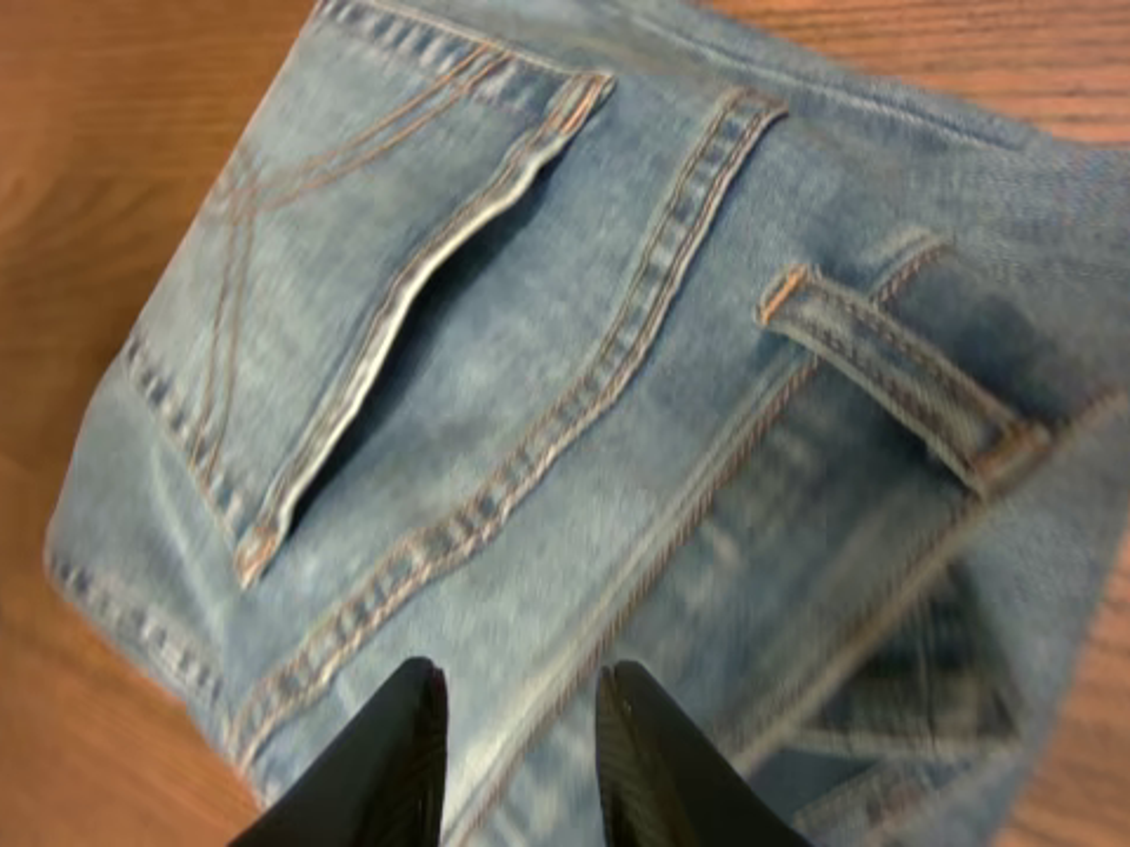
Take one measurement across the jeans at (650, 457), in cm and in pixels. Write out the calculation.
Physical size ≈ 29.7 cm
Endpoints: (151, 301), (1097, 597)
Size in the image = √((1097 − 151)² + (597 − 301)²) = 991 px
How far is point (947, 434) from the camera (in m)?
0.16
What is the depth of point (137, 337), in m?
0.29
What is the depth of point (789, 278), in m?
0.18
